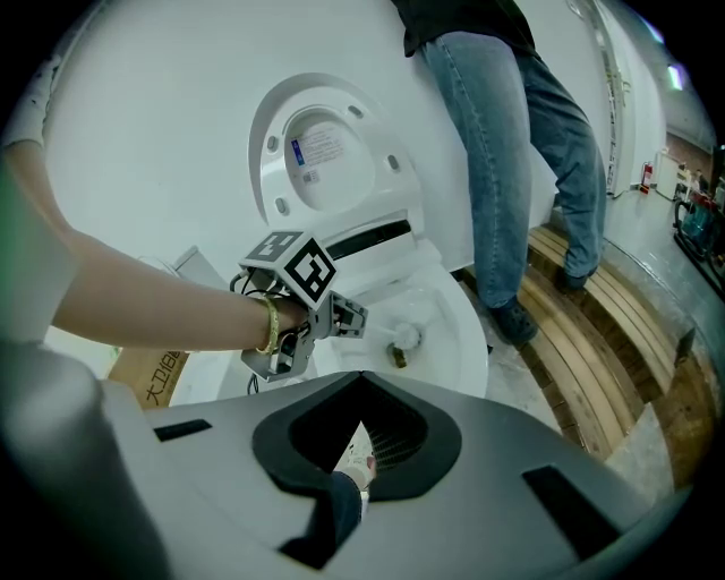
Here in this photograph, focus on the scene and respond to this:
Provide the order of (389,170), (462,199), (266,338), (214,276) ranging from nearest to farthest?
(266,338) < (389,170) < (214,276) < (462,199)

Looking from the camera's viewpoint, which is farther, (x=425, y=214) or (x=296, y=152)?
(x=425, y=214)

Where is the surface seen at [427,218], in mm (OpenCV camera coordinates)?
(265, -286, 637)

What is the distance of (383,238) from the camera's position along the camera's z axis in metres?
0.449

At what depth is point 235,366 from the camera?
0.467 metres

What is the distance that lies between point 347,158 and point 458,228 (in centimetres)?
54.7

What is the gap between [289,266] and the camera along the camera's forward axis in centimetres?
15.1

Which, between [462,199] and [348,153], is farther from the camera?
[462,199]

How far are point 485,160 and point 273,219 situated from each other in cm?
52.0

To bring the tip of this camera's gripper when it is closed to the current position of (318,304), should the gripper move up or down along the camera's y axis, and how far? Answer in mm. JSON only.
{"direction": "up", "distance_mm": 37}

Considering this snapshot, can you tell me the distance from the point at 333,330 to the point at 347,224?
0.947ft

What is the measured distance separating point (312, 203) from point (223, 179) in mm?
383

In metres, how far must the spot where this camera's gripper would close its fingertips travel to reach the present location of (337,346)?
0.316

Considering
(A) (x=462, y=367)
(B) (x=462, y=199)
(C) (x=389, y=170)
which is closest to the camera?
(A) (x=462, y=367)

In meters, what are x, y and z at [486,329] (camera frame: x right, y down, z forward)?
(0.553, 0.179, 0.652)

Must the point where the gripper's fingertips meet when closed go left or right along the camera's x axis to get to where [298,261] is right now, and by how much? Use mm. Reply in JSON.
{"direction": "left", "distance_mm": 55}

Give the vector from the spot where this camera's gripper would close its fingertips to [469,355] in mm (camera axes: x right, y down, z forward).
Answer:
(200, 66, 160)

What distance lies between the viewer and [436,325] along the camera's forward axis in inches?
17.57

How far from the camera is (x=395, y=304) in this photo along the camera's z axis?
556 millimetres

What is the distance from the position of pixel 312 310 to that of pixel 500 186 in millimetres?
473

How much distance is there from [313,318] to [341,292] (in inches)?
11.23

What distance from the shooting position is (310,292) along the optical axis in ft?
0.555

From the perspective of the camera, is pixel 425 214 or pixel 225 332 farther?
pixel 425 214

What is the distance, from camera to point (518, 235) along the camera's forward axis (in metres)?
0.341

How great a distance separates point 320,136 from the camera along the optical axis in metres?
0.378

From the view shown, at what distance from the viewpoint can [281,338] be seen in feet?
0.575

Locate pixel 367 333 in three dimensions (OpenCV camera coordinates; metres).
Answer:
(0.018, 0.149, 0.556)
